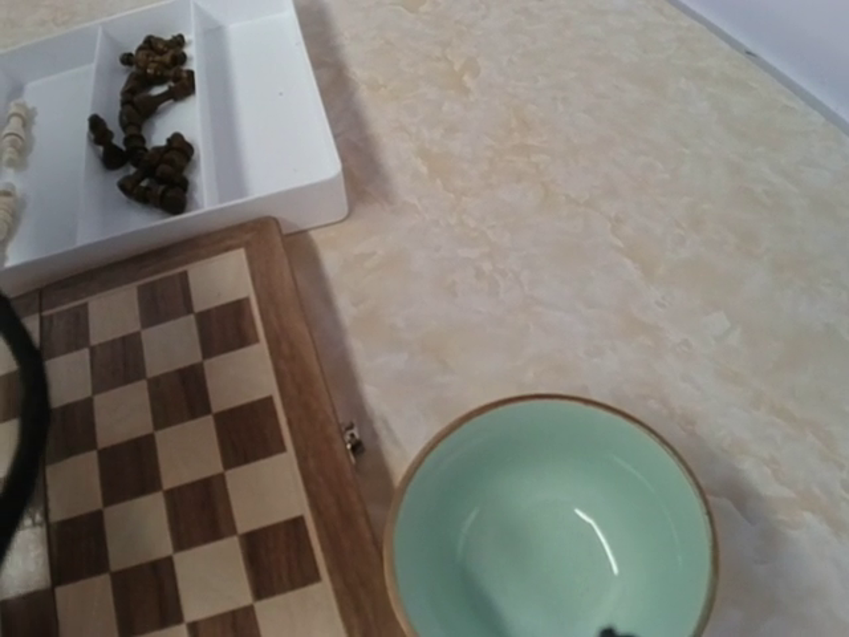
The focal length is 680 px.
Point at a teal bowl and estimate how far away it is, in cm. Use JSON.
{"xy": [549, 518], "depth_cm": 27.0}
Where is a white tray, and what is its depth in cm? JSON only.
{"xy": [255, 120], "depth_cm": 46.5}
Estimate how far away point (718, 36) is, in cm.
50.2
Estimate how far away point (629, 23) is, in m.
0.512
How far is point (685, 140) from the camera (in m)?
0.430
